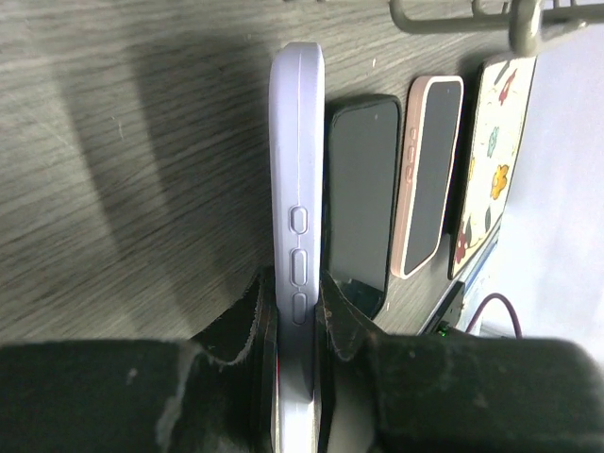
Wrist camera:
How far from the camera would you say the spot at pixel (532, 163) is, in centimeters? 53.7 centimeters.
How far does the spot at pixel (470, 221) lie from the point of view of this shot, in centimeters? 41.6 centimeters.
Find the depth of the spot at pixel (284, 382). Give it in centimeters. 11.2 centimeters.
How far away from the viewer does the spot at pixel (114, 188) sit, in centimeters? 10.9 centimeters.
